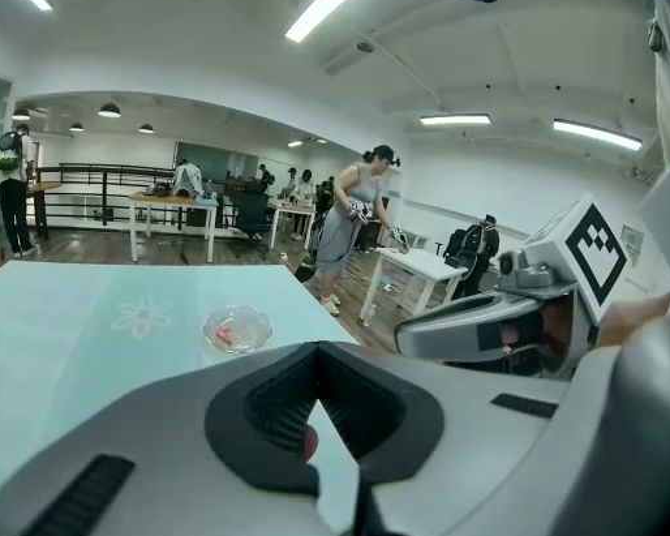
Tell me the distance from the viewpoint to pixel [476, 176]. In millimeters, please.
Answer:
3385 millimeters.
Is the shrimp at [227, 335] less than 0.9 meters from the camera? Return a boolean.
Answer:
True
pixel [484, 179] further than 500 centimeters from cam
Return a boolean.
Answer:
False
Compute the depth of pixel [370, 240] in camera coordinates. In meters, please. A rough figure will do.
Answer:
4.70 meters.
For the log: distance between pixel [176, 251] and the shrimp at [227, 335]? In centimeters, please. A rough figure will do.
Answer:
238 centimeters.
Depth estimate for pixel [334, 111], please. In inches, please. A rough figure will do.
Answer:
119 inches.
